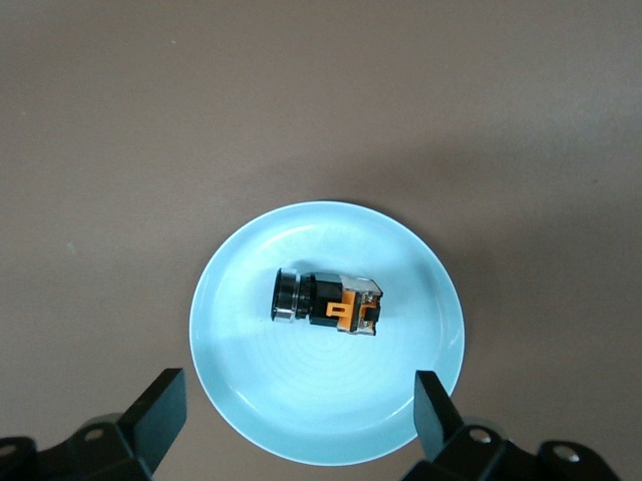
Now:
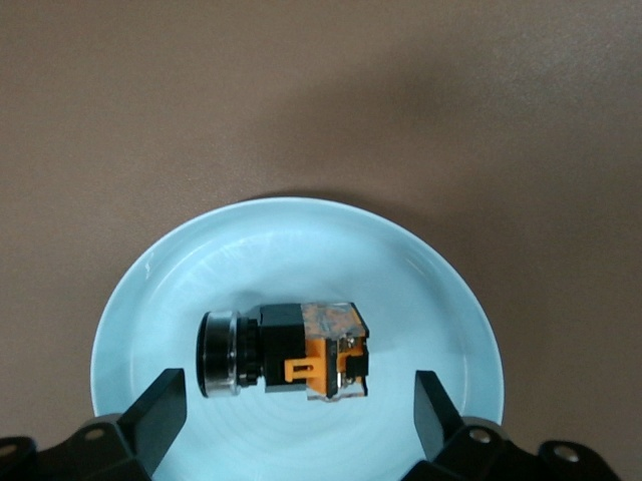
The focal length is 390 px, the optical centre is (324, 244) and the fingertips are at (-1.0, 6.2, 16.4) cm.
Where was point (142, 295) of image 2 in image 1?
[233, 254]
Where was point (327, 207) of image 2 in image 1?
[365, 213]
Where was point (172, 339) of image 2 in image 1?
[245, 287]
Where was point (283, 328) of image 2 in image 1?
[329, 283]
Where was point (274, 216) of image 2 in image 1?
[330, 214]
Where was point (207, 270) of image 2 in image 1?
[279, 243]
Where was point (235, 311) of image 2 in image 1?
[298, 270]
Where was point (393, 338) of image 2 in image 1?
[395, 308]
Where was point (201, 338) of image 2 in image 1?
[278, 282]
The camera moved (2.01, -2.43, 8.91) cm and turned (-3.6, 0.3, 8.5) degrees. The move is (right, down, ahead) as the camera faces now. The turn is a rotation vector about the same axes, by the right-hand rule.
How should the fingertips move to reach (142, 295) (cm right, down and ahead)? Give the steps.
In image 1: (233, 254)
Lens distortion: small
With the camera's turn undone = (233, 254) rotated by (3.6, -0.3, -8.5) degrees = (232, 243)
Disparity in x = 232 - 142 = 90 px
Pixels from centre = 232 - 324 = -92 px
Depth = (focal length * move right - pixels from centre * move ahead) / disparity = (390 * 2.01 - (-92) * 8.91) / 90 = (783.9 - (-819.72)) / 90 = 1603.62 / 90 = 17.8 cm
Right of the camera = (x - centre x) * depth / focal length = (142 - 324) * 17.8 / 390 = -8.3 cm
Down from the camera = (y - centre y) * depth / focal length = (295 - 244) * 17.8 / 390 = 2.3 cm
From the fingertips = (right, down, depth) - fingertips = (-8.3, 2.3, 17.8) - (-1.0, 6.2, 16.4) = (-7.3, -3.9, 1.4) cm
Between the fingers? no
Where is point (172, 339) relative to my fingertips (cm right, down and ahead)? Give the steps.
In image 1: (245, 287)
Lens distortion: small
With the camera's turn undone = (245, 287) rotated by (3.6, -0.3, -8.5) degrees = (249, 274)
Disparity in x = 249 - 172 = 77 px
Pixels from centre = 249 - 324 = -75 px
Depth = (focal length * move right - pixels from centre * move ahead) / disparity = (390 * 2.01 - (-75) * 8.91) / 77 = (783.9 - (-668.25)) / 77 = 1452.15 / 77 = 18.9 cm
Right of the camera = (x - centre x) * depth / focal length = (172 - 324) * 18.9 / 390 = -7.4 cm
Down from the camera = (y - centre y) * depth / focal length = (339 - 244) * 18.9 / 390 = 4.6 cm
From the fingertips = (right, down, depth) - fingertips = (-7.4, 4.6, 18.9) - (-1.0, 6.2, 16.4) = (-6.4, -1.6, 2.5) cm
Between the fingers? no
